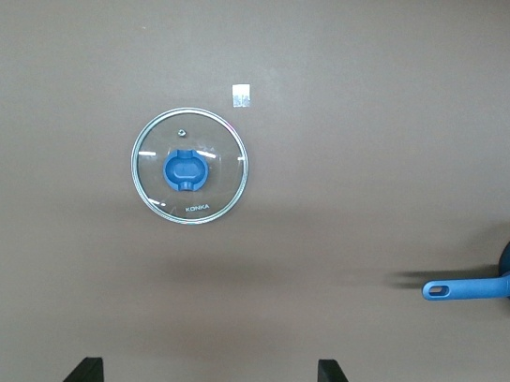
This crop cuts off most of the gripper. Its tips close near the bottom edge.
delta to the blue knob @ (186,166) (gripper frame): left by 0.057 meters / up by 0.117 meters / forward by 0.336 meters
